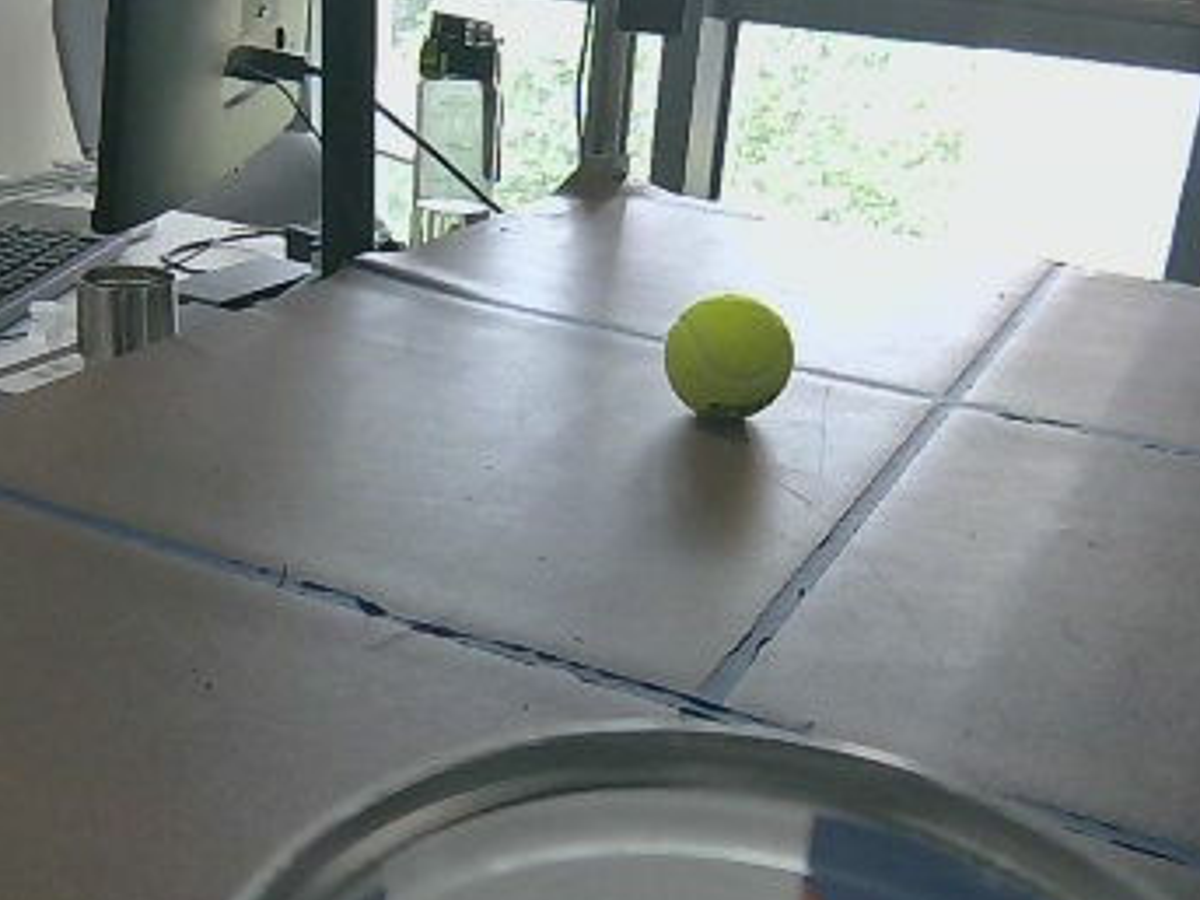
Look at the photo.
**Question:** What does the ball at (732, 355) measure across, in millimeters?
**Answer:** 65mm.

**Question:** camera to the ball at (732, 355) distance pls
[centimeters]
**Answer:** 82.9cm.

